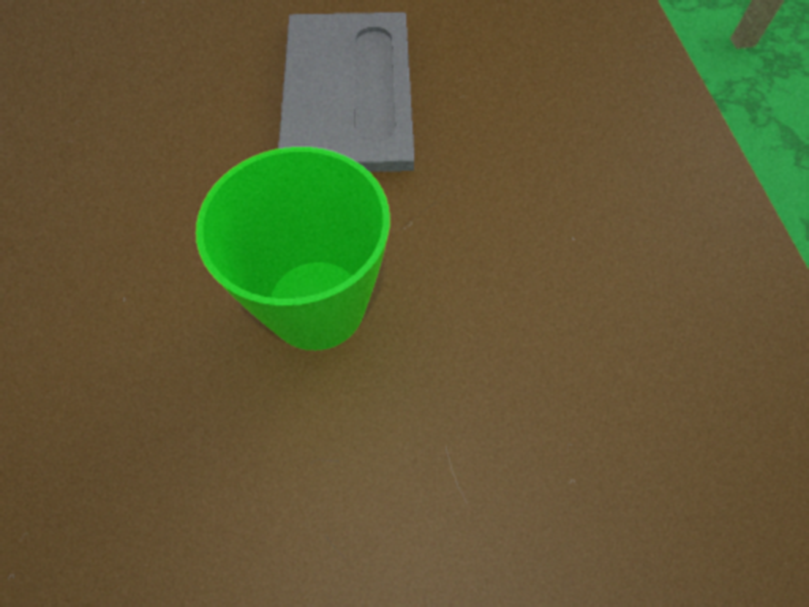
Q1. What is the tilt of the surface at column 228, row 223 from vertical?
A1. 10°.

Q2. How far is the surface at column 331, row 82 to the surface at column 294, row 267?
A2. 14 centimeters.

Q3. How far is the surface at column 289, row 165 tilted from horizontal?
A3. 82°.

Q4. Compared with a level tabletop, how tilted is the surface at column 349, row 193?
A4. 80°.

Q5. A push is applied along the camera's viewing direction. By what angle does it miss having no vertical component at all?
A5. 62°.

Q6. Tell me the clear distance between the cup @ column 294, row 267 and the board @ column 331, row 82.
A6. 6 centimeters.

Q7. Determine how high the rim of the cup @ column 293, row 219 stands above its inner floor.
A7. 7 centimeters.

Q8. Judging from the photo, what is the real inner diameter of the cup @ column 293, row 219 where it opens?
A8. 7 centimeters.

